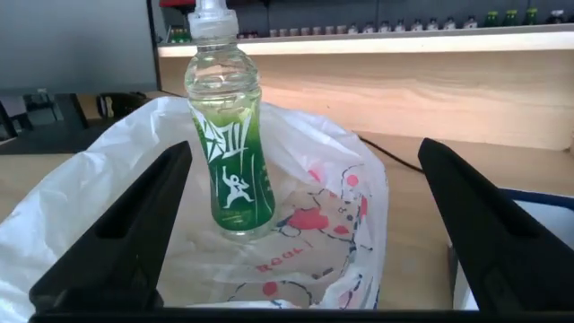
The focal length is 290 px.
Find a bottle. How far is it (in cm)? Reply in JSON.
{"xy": [221, 77], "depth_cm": 19.5}
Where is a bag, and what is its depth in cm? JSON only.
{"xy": [311, 266], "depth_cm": 28.6}
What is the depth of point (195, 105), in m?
0.20
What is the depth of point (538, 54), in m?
0.43
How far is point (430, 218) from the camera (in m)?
0.34
